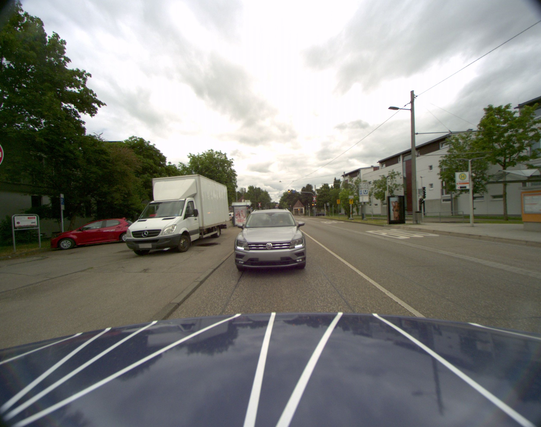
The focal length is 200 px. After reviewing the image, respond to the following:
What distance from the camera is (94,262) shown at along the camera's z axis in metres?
7.50

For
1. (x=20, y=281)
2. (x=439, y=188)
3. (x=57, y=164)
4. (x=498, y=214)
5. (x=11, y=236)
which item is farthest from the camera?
(x=439, y=188)

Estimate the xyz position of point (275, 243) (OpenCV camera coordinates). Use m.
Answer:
(0.12, 0.70, 4.62)

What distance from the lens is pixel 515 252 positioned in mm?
6378

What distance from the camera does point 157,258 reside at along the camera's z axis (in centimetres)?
768

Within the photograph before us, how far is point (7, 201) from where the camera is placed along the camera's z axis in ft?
47.1

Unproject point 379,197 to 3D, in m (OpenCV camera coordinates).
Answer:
(19.17, -2.90, 34.42)

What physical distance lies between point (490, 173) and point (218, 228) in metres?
30.5

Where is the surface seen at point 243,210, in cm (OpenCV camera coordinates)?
(-297, -34, 2159)

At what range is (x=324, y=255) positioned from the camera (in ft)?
23.5

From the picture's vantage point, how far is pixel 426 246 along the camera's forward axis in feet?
27.7

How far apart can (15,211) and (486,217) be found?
1644 inches

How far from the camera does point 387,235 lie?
38.7 ft

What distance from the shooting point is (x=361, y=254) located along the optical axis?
7311mm

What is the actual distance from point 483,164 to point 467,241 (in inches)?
721

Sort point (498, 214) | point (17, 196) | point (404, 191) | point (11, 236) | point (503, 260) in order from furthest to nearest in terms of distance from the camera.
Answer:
point (404, 191) > point (498, 214) > point (17, 196) > point (11, 236) > point (503, 260)

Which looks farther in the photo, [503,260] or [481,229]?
[481,229]

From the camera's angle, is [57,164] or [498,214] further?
[498,214]

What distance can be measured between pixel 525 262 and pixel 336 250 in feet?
17.0

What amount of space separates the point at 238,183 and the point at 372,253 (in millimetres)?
47750

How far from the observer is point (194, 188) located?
931 cm

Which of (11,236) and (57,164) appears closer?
(11,236)

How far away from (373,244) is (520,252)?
177 inches
